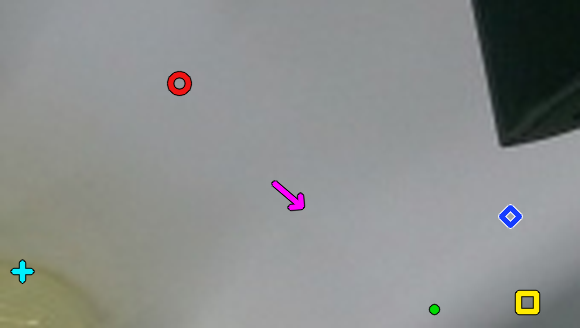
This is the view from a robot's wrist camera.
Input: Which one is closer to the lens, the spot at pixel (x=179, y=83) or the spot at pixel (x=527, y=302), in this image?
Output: The spot at pixel (x=179, y=83) sits closer.
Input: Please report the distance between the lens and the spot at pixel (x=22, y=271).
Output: 6.8 inches or so.
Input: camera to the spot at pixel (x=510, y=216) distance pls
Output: About 7.0 inches.
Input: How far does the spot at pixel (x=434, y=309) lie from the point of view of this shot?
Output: It's roughly 7.6 inches from the lens.
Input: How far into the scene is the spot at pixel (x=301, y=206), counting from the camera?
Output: Approximately 6.7 inches.
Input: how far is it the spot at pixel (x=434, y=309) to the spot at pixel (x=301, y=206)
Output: Roughly 1.9 inches in a straight line.
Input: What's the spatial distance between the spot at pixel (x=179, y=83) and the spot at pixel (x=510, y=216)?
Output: Around 3.2 inches.
